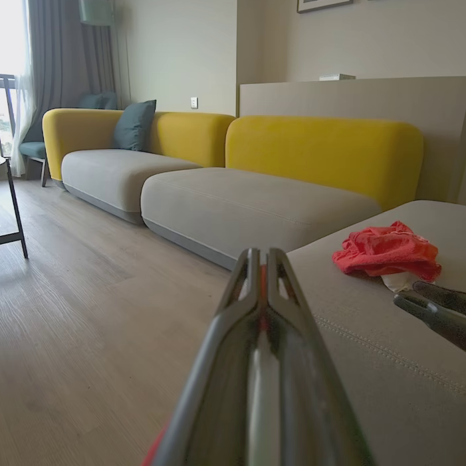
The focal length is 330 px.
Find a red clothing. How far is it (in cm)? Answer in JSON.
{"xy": [383, 250], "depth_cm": 57.5}
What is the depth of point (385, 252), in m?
0.574
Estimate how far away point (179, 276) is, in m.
1.336
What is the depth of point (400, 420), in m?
0.447
